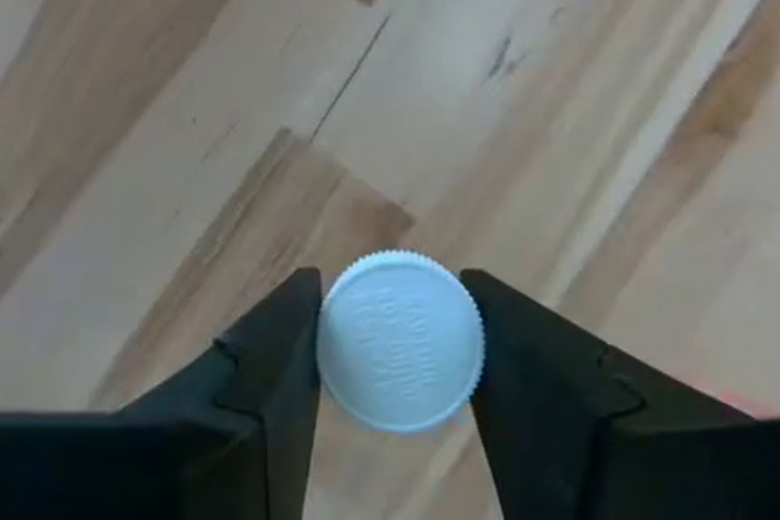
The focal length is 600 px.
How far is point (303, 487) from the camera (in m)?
0.085
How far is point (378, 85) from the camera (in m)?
0.155
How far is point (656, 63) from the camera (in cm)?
16.1
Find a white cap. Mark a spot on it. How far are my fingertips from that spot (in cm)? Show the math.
Where the fingertips would meet: pixel (401, 299), depth: about 11.0 cm
White cap: pixel (401, 335), depth: about 8.7 cm
Ahead = object depth - fingertip depth = 8.7 - 11.0 = -2.3 cm
Right of the fingertips: about -0.2 cm
Down from the fingertips: about 0.2 cm
Distance = sqrt(ahead^2 + right^2 + down^2) = sqrt((-2.3)^2 + (-0.2)^2 + 0.2^2) = 2.3 cm
